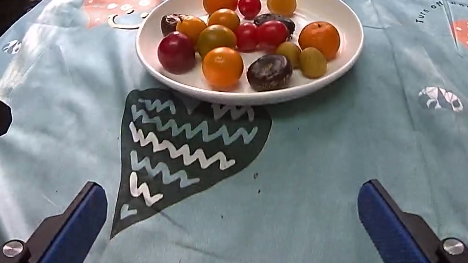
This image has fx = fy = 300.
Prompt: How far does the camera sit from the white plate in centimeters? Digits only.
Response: 38.4

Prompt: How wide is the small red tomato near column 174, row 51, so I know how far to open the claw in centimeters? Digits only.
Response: 3.8

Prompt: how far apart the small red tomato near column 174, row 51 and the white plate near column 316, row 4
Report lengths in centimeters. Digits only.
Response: 20.7

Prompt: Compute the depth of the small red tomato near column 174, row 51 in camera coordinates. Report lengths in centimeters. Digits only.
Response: 29.8

